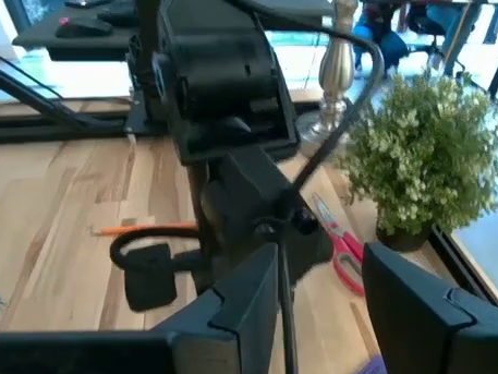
Operator: To reach the potted plant at 424,161 in this image, which way should the red-handled scissors at 347,245 go vertically?
Robot: up
Operator: Using the potted plant at 424,161 as the anchor, say whether the red-handled scissors at 347,245 is right or left of it in the image.
Robot: left
Operator: Quick check: is the potted plant at 424,161 narrow enough for fingers that open to 10 inches?
Robot: yes
